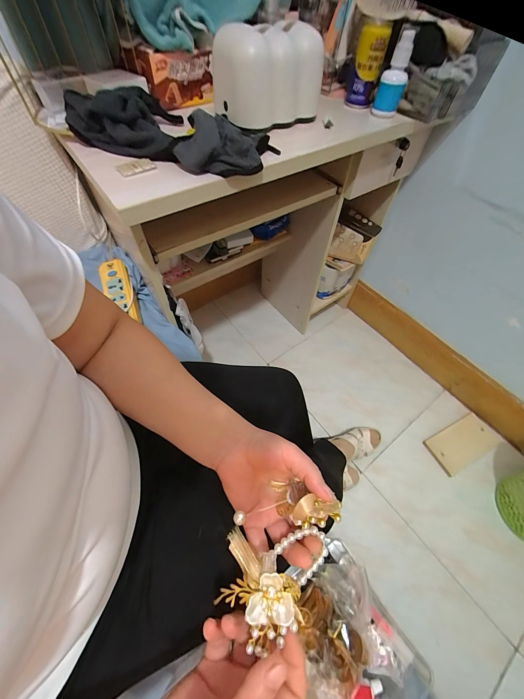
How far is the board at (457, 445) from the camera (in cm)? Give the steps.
Edges: (437, 462), (489, 427)
Real size ≈ 21.9 cm
Size in the image = √((489 - 437)² + (462 - 427)²) = 63 px
Focal length ≈ 270 px
Depth = focal length × real size / size in the image = 270 × 21.9 / 63 = 93.9 cm
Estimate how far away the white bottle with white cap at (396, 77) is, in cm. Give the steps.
Edges: (411, 27), (381, 117)
Real size ≈ 18.2 cm
Size in the image = √((411 - 381)² + (117 - 27)²) = 95 px
Depth = focal length × real size / size in the image = 270 × 18.2 / 95 = 51.7 cm
